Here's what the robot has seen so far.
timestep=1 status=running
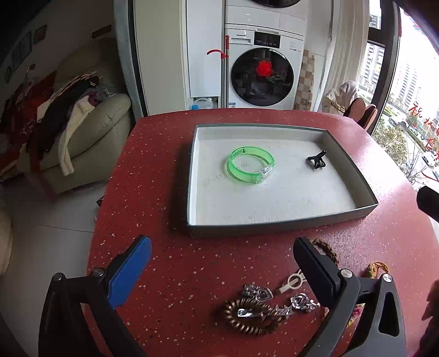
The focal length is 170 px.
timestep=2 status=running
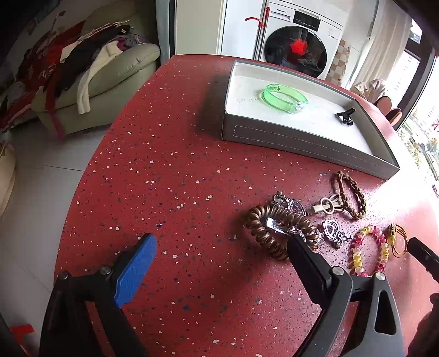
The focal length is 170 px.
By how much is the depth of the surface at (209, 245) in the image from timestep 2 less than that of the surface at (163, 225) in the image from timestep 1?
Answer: 8.4 cm
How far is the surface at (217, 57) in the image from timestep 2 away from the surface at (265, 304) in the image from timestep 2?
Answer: 50.7 cm
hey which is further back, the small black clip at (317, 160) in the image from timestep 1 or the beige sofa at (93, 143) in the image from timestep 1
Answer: The beige sofa
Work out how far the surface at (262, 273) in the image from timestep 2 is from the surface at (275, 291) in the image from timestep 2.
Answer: 1.9 cm
